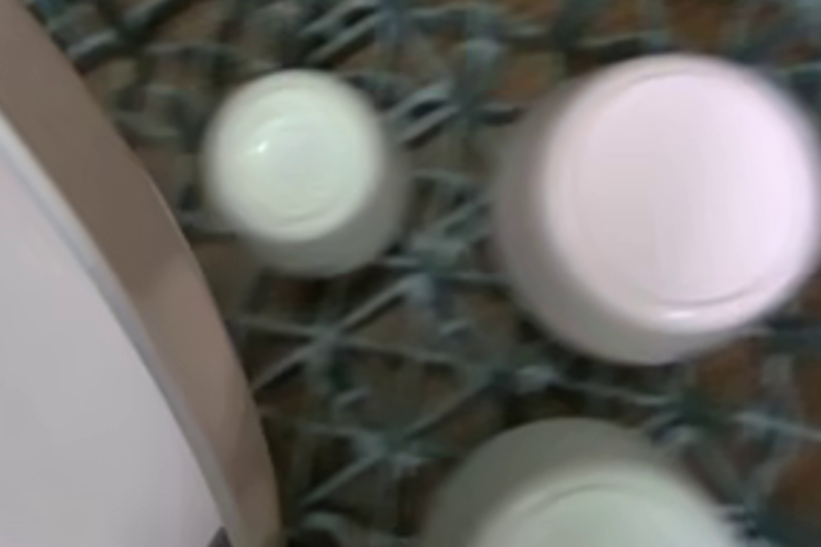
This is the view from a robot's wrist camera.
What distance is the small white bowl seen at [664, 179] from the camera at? I'd estimate 31.8 cm.
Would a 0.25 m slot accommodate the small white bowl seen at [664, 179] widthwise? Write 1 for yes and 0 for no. 1
